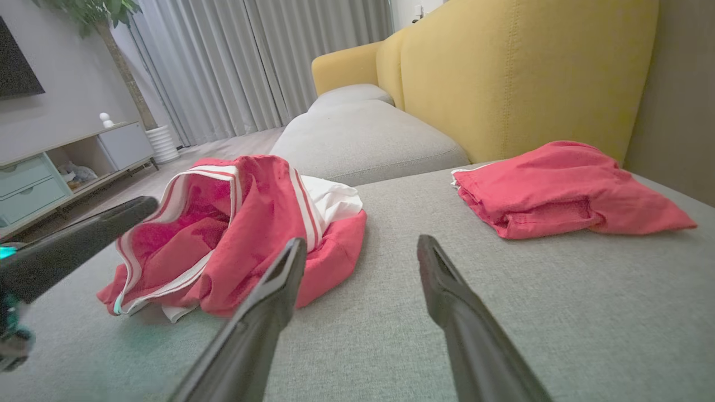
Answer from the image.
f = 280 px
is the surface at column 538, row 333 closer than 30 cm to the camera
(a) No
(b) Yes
(b)
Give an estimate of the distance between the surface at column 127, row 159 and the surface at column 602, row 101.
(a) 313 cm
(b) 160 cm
(a)
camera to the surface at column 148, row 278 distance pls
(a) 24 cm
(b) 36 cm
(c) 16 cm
(a)
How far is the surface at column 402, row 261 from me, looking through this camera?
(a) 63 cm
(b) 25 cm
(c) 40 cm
(b)
